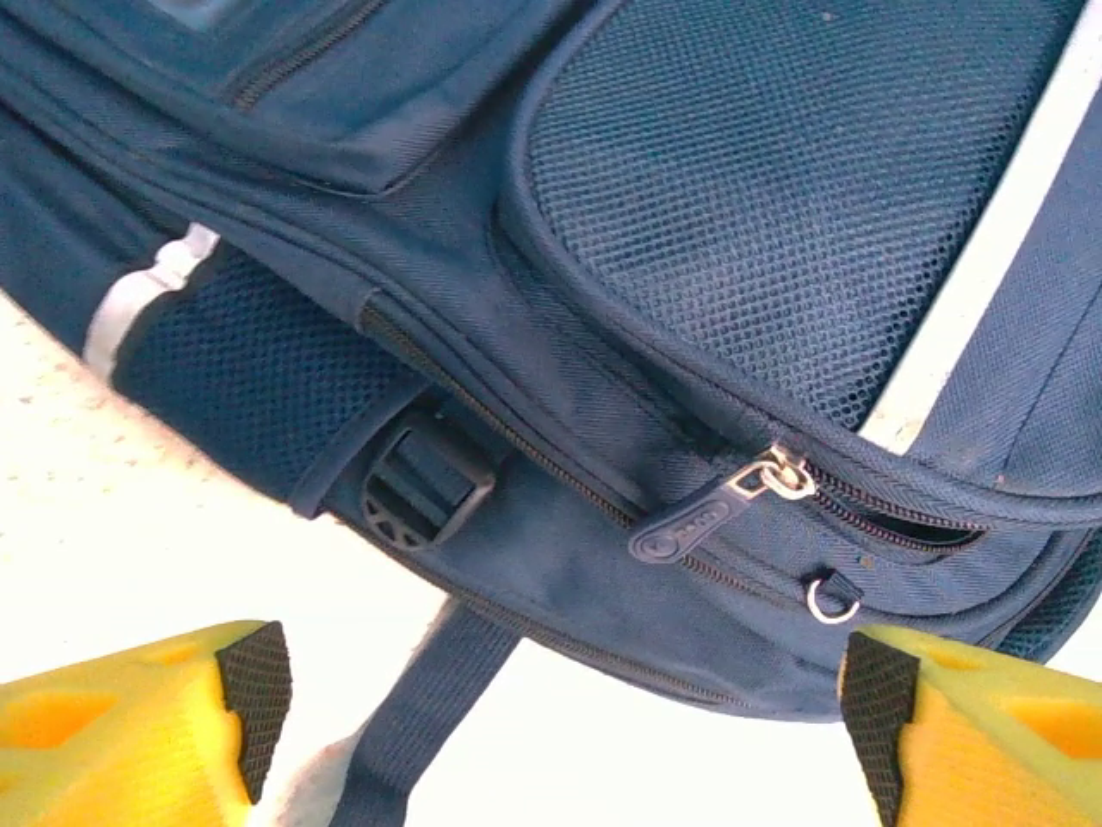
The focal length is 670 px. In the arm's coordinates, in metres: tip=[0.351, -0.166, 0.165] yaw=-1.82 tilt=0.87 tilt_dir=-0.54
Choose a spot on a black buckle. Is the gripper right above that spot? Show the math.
Black buckle: at (414, 490)
Where the gripper would land: (421, 656)
Offset right in the picture: about -0.011 m
Offset up in the picture: about 0.047 m
Picture right, in the arm's axes = (cos(yaw), sin(yaw)) = (cos(-1.82), sin(-1.82)) = (-0.247, -0.969)
Picture up, in the arm's axes = (-sin(yaw), cos(yaw)) = (0.969, -0.247)
Move = offset right * picture right + offset up * picture up = -0.011 * (-0.247, -0.969) + 0.047 * (0.969, -0.247) = (0.048, -0.001) m
Target = tip + move = (0.351, -0.166) + (0.048, -0.001) = (0.399, -0.167) m
Distance to move = sqrt(0.048^2 + (-0.001)^2) = 0.048 m
Lined up (within 0.02 m)? 0.048 >= 0.02, so no
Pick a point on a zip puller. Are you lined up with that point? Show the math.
Zip puller: at (689, 519)
Where the gripper would land: (421, 656)
Offset right in the picture: about 0.044 m
Offset up in the picture: about 0.030 m
Picture right, in the arm's axes = (cos(yaw), sin(yaw)) = (cos(-1.82), sin(-1.82)) = (-0.247, -0.969)
Picture up, in the arm's axes = (-sin(yaw), cos(yaw)) = (0.969, -0.247)
Move = offset right * picture right + offset up * picture up = 0.044 * (-0.247, -0.969) + 0.030 * (0.969, -0.247) = (0.018, -0.050) m
Target = tip + move = (0.351, -0.166) + (0.018, -0.050) = (0.369, -0.216) m
Distance to move = sqrt(0.018^2 + (-0.050)^2) = 0.053 m
Lined up (within 0.02 m)? 0.053 >= 0.02, so no
